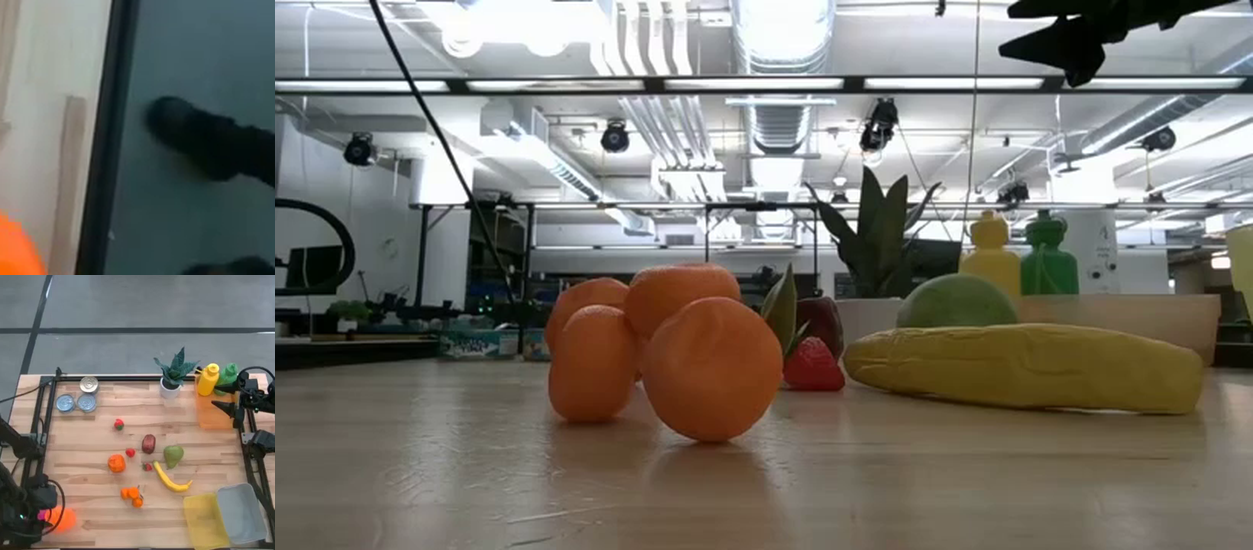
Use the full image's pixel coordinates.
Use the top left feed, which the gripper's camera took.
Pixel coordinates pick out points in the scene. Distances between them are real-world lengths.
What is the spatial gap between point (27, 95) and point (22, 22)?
4.7cm

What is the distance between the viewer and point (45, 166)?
34.9cm

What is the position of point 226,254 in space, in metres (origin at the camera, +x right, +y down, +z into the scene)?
(0.208, 0.285, 1.347)

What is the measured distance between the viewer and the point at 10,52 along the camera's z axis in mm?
345

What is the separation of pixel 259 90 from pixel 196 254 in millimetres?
452

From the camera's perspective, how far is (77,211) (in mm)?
357

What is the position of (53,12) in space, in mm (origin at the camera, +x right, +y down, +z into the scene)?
(-56, -83, 362)

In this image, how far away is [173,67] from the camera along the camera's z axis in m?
1.344

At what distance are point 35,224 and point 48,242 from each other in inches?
0.61

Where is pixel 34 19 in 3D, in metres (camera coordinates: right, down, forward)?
(-0.069, -0.077, 0.355)

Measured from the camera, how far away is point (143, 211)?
49.07 inches

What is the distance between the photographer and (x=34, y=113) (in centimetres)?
34.9

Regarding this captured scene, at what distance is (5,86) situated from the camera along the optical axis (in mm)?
341

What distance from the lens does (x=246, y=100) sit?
144.1 cm

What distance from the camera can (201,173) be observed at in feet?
4.351
